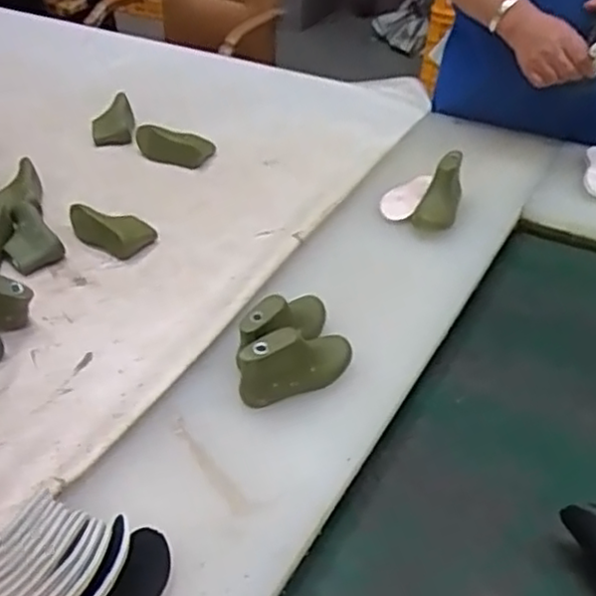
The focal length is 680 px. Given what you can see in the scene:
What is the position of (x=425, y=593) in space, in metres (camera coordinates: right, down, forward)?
(0.123, 0.285, 0.649)

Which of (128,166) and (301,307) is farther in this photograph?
(128,166)

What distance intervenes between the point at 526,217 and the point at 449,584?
26.04 inches

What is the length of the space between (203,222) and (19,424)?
463 mm

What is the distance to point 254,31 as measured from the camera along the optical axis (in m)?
2.148

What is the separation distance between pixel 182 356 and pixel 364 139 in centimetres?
61.9

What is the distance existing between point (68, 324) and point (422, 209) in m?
0.552

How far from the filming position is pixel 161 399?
756mm

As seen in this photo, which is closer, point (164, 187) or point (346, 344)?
point (346, 344)

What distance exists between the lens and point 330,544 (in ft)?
2.257

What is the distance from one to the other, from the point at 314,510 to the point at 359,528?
2.56 inches

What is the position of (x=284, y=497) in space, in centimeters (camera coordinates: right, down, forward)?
(-1.4, 20.3, 68.1)

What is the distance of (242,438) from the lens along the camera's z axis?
2.419 ft

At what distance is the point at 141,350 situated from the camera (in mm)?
828

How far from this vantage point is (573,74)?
3.741 ft

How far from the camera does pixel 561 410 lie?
2.789 ft

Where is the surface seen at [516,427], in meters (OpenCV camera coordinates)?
(0.253, 0.153, 0.819)

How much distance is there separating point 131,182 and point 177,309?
0.364m

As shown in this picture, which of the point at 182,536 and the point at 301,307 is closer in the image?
the point at 182,536

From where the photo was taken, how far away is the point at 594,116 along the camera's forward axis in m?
1.240

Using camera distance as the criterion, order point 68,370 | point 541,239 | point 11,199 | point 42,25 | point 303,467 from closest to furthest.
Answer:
point 303,467
point 68,370
point 11,199
point 541,239
point 42,25

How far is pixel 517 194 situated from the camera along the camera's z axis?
3.818ft

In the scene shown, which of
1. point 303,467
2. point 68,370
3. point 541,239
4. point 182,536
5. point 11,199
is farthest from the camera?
point 541,239
